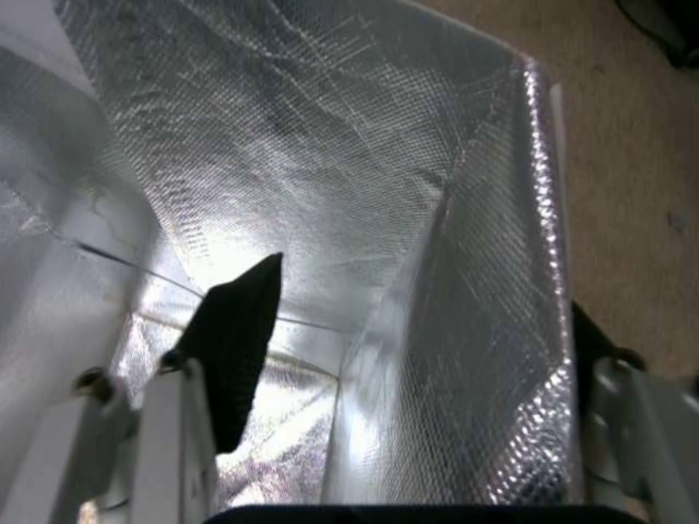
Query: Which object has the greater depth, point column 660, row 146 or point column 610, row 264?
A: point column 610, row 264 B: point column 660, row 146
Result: B
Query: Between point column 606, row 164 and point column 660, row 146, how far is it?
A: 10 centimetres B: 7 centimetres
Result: A
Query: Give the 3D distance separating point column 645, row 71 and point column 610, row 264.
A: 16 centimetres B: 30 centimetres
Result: B
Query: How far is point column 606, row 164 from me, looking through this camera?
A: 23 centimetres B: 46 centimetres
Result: B
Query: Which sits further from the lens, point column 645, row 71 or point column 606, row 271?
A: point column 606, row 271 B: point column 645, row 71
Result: B
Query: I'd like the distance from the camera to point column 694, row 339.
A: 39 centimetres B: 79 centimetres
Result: A
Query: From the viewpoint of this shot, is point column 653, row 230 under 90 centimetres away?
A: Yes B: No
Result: A
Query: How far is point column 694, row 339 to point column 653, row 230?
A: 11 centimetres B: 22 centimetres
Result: A
